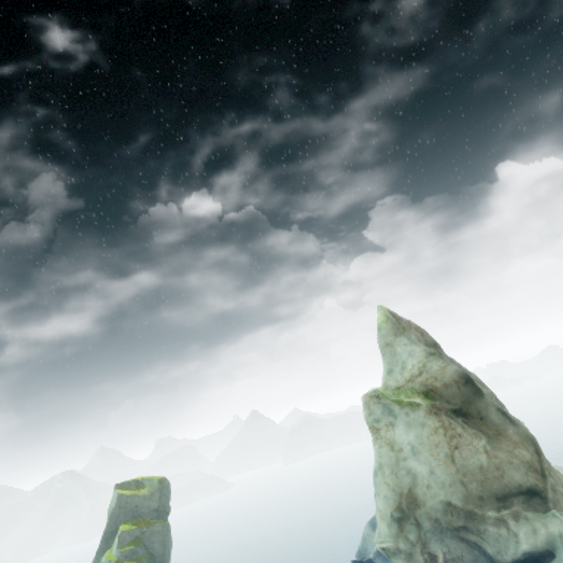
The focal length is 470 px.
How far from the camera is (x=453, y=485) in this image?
35.4 metres

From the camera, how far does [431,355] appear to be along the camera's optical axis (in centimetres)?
4006

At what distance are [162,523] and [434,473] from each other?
3660 centimetres

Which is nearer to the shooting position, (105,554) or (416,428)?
(416,428)

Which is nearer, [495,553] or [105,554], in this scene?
[495,553]

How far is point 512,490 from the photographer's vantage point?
114 feet

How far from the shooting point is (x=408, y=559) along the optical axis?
3601cm

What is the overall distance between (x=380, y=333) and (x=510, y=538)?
16.5 m

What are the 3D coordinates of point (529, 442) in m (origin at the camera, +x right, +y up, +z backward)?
(18.07, -11.76, -36.65)

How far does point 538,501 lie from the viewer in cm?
3473

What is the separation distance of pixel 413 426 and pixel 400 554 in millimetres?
8376

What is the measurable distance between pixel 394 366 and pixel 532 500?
12.6 meters

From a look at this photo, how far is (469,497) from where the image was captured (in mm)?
35035

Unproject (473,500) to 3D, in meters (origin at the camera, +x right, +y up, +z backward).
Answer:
(13.15, -14.95, -34.97)

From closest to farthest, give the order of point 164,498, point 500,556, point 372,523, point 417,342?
1. point 500,556
2. point 417,342
3. point 372,523
4. point 164,498

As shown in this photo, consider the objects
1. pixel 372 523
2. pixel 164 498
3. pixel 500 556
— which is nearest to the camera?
pixel 500 556

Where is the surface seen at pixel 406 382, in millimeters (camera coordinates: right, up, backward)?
(10077, -8245, -39920)

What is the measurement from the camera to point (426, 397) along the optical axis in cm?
3887

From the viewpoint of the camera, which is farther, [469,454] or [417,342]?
[417,342]

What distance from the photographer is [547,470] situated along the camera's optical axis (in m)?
35.6

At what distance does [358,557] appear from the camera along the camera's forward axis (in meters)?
56.9

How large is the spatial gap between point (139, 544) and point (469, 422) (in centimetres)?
4075

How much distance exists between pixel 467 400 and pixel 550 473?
6739 millimetres
